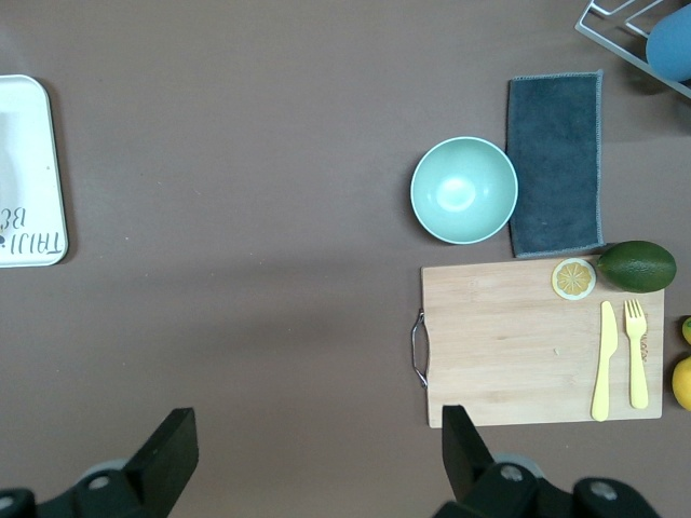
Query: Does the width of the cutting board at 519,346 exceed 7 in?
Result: yes
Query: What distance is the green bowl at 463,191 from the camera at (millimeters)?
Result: Approximately 562 mm.
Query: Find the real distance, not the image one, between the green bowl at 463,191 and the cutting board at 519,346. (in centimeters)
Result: ~23.0 cm
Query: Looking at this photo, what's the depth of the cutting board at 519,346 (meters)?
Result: I'd say 0.581 m.
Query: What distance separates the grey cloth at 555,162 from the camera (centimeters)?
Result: Close to 55.8 cm.
